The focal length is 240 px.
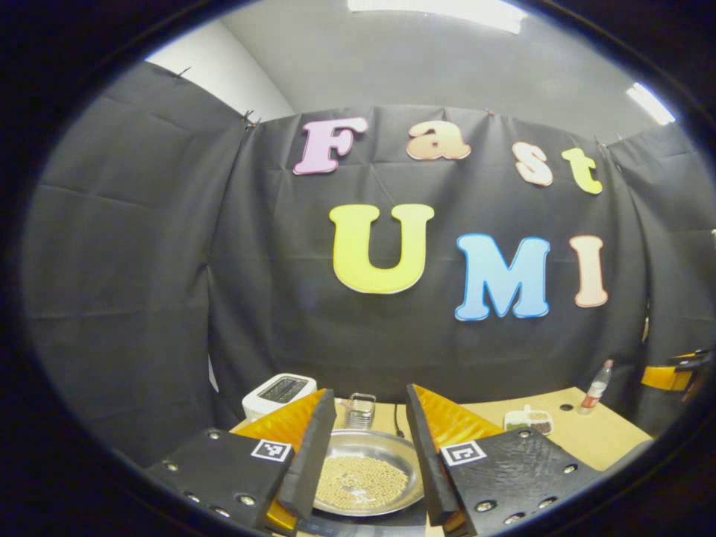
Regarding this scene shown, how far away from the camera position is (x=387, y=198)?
0.837 metres

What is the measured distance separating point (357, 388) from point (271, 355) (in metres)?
0.362

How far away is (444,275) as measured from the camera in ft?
2.526

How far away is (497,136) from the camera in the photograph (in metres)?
0.767

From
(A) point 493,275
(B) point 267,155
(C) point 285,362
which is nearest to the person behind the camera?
(A) point 493,275

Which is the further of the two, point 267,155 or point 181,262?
point 267,155

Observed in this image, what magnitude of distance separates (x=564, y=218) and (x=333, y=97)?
1.824 metres

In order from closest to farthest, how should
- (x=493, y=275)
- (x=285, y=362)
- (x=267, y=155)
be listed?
(x=493, y=275)
(x=285, y=362)
(x=267, y=155)

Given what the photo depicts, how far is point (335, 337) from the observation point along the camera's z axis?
2.648ft

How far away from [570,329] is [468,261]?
22.23 inches

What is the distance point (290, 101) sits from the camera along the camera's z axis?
1.508 metres

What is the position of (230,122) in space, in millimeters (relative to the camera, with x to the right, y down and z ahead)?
(-724, -916, 944)

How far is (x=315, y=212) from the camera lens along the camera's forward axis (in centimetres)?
88.1

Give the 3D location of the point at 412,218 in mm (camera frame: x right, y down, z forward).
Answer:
(187, -196, 792)

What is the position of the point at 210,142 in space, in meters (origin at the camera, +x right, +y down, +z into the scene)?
(-0.735, -0.698, 0.847)

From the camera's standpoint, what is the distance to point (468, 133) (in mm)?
800

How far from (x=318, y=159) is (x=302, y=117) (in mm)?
400

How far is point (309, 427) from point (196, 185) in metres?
1.108

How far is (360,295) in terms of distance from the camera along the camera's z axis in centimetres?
81.0

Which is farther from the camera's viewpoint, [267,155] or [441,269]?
[267,155]

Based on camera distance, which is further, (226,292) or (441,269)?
(226,292)

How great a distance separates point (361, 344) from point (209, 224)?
0.855 m

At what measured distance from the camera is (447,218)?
787mm
